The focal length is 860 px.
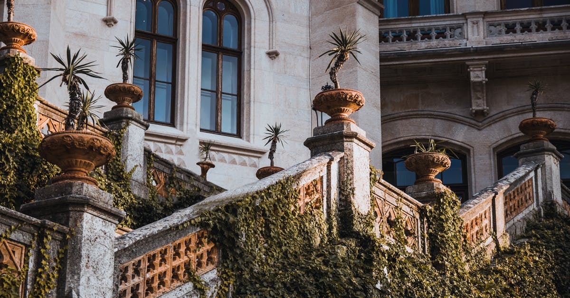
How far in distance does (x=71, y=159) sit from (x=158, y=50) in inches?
396

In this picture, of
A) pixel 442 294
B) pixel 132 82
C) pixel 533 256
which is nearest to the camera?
pixel 442 294

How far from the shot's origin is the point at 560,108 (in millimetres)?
18562

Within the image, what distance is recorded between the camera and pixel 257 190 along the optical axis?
8.80 m

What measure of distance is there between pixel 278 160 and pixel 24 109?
7137mm

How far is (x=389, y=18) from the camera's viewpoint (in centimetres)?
1898

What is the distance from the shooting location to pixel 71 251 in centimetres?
697

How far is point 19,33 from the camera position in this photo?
11.0 meters

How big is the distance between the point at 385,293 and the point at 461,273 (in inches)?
79.8

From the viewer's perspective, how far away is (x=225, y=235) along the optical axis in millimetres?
8266

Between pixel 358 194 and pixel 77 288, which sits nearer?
pixel 77 288

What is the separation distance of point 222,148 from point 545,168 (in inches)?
238

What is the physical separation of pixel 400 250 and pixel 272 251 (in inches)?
76.1

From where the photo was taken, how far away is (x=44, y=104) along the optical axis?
10977 mm

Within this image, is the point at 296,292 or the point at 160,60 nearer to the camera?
the point at 296,292

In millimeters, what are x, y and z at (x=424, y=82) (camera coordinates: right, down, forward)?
(3106, -1466, 19188)

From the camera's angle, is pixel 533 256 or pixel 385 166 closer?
pixel 533 256

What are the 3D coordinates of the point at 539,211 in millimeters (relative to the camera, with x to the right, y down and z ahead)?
(4072, 1002, 13805)

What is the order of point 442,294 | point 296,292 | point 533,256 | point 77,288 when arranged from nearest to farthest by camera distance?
1. point 77,288
2. point 296,292
3. point 442,294
4. point 533,256

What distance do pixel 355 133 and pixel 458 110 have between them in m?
9.26

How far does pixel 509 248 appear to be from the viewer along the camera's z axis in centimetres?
1246

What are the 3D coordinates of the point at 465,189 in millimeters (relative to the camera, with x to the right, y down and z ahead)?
(3916, 885, 18719)

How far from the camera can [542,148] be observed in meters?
14.4
